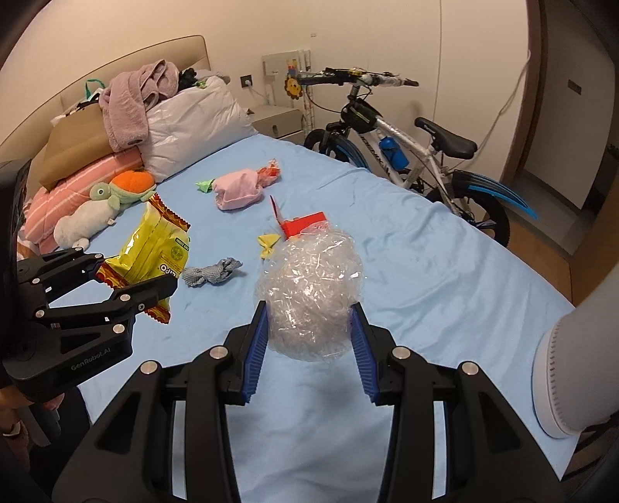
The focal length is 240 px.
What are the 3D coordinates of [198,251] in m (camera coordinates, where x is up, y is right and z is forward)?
(-0.006, -0.242, 0.481)

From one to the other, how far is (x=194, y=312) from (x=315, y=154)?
62.8 centimetres

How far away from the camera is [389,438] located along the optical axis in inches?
8.72

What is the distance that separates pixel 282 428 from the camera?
243 millimetres

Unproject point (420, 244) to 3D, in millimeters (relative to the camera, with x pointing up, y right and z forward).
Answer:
(9, 228, 452)

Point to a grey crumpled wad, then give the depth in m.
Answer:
(211, 273), 0.402 m

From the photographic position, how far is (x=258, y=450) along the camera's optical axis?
0.721ft

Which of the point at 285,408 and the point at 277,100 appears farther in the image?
the point at 277,100

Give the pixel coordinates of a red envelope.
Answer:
(300, 224)

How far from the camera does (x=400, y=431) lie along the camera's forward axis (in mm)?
44

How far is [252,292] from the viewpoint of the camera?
15.73 inches

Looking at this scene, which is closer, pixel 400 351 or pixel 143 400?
pixel 143 400

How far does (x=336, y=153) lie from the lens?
44.16 inches

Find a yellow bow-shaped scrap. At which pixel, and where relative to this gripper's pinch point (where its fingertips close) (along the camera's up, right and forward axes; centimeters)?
(268, 244), offset (4.6, -8.3, 34.3)

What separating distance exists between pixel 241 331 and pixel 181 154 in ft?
2.847

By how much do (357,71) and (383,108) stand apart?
1.726ft

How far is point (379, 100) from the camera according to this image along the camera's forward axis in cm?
105.7

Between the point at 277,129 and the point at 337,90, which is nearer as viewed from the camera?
the point at 337,90

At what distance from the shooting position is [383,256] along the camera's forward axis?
17.30 inches

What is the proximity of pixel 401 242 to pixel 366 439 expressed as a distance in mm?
365
